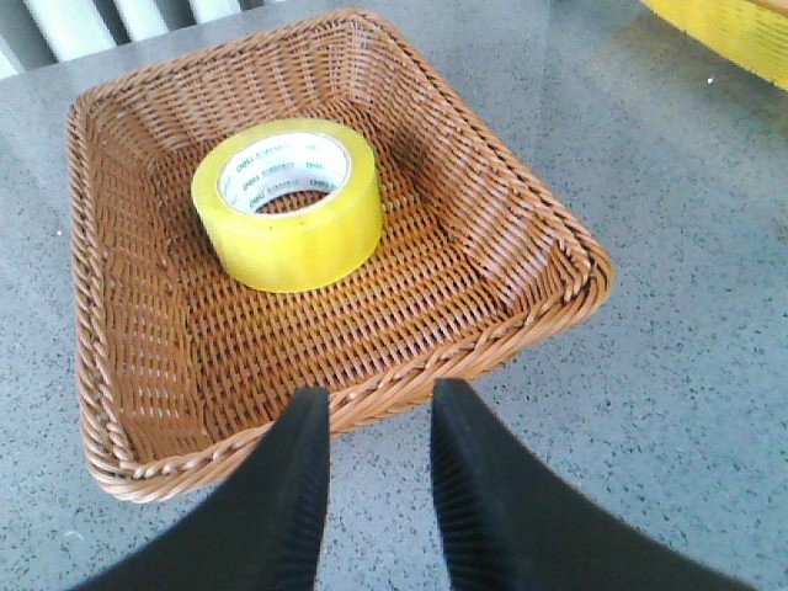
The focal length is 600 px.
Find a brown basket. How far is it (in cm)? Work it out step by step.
Position in the image: (192, 360)
Edge pixels: (76, 312), (509, 151)
Apparent span = √((509 − 76)² + (312 − 151)²) = 462 px
Actual span ≈ 23.8 cm
Distance from the camera = focal length × actual span ÷ apparent span = 600 × 23.8 ÷ 462 = 30.9 cm
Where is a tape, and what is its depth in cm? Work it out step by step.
Position in the image: (302, 249)
Edge pixels: (204, 227), (376, 184)
Apparent span = √((376 − 204)² + (227 − 184)²) = 177 px
Actual span ≈ 10.0 cm
Distance from the camera = focal length × actual span ÷ apparent span = 600 × 10.0 ÷ 177 = 33.9 cm
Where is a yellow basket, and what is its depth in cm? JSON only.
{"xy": [745, 31], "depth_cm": 47.0}
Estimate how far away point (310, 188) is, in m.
0.417
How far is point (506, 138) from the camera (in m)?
0.455
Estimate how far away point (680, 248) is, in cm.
36.5
